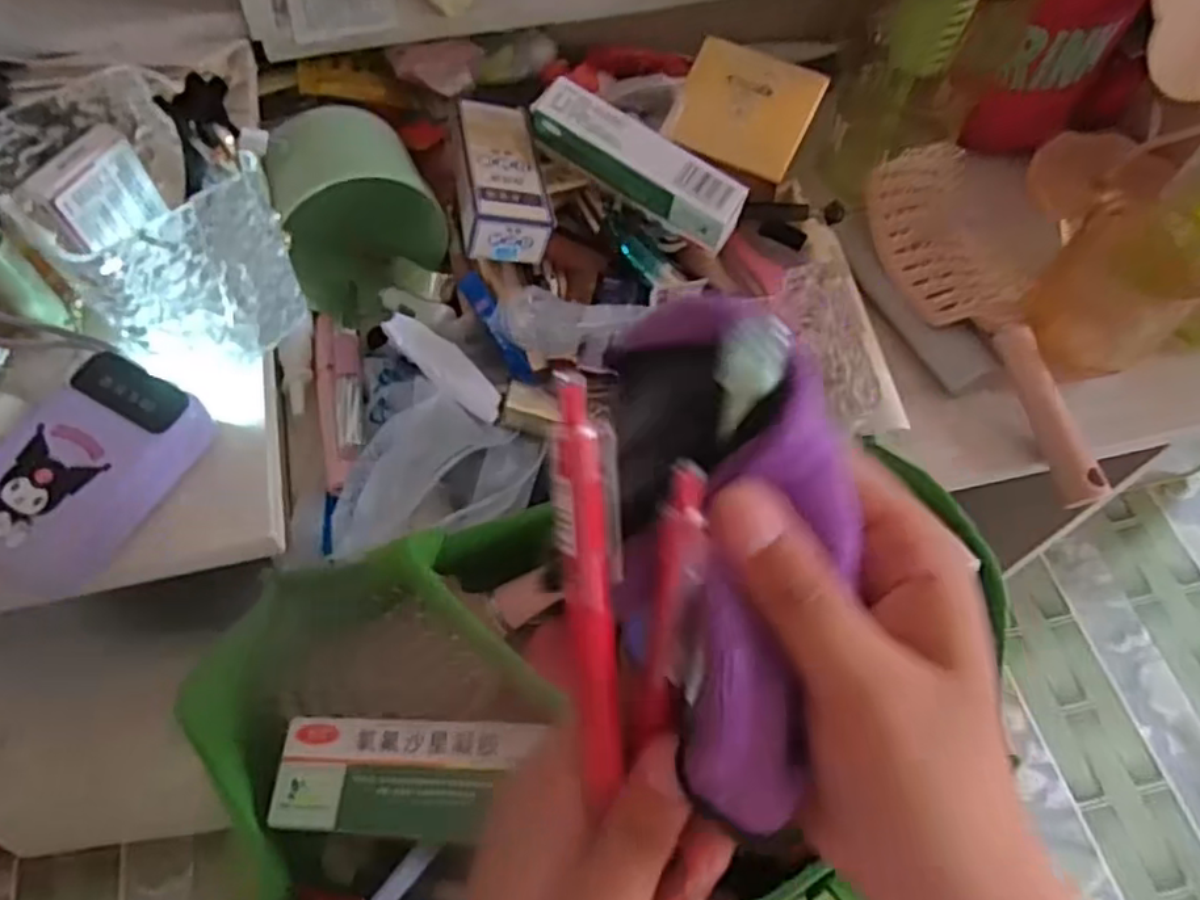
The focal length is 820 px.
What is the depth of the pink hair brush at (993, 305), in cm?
49.4
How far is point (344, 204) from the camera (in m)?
0.463
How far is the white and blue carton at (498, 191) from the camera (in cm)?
48.6
